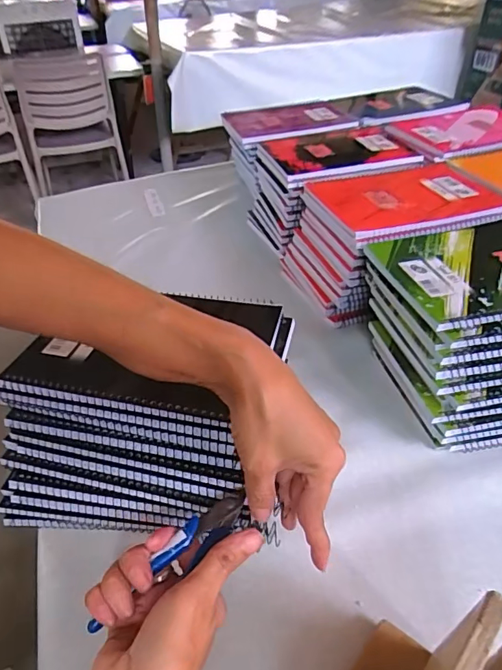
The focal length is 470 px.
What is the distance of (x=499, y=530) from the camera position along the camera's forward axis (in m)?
0.38

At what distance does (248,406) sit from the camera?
267mm

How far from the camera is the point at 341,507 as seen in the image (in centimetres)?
39.0

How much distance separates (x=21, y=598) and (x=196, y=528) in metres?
1.16

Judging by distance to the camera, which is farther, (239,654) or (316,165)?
(316,165)

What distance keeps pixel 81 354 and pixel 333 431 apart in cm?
21.3

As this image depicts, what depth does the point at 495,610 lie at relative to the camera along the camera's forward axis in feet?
0.74

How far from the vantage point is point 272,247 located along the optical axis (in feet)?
2.49

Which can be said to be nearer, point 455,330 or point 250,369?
point 250,369

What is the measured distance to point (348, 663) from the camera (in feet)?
0.96

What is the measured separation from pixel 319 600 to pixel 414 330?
251 millimetres

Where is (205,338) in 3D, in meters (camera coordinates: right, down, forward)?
(-0.026, 0.003, 0.265)

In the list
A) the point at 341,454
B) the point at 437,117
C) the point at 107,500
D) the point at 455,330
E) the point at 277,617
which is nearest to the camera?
the point at 341,454

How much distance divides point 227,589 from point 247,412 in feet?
0.53

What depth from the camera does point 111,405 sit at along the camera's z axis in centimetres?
33.3

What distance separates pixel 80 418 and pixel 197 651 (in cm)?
18.6

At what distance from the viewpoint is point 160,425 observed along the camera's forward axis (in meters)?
0.33

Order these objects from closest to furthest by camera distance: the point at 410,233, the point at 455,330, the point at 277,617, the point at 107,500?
1. the point at 277,617
2. the point at 107,500
3. the point at 455,330
4. the point at 410,233

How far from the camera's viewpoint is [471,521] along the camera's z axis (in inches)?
15.14

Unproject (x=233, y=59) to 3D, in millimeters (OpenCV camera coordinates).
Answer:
(-99, -1292, 2459)

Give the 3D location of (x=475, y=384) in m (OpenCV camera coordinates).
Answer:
(0.192, 0.045, 0.425)

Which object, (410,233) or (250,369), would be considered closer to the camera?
(250,369)

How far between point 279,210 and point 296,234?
0.198 feet
